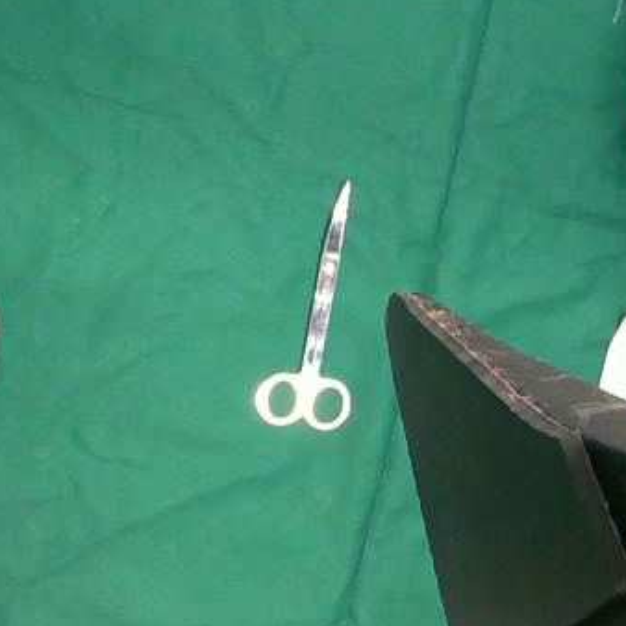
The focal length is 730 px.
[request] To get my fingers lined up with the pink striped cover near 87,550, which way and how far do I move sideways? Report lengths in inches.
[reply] pink striped cover not visible
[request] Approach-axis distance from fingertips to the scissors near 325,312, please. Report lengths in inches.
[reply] 5.3
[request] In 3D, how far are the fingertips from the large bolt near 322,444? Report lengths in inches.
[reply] not in frame
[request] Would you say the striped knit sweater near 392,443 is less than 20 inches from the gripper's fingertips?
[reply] not in this picture
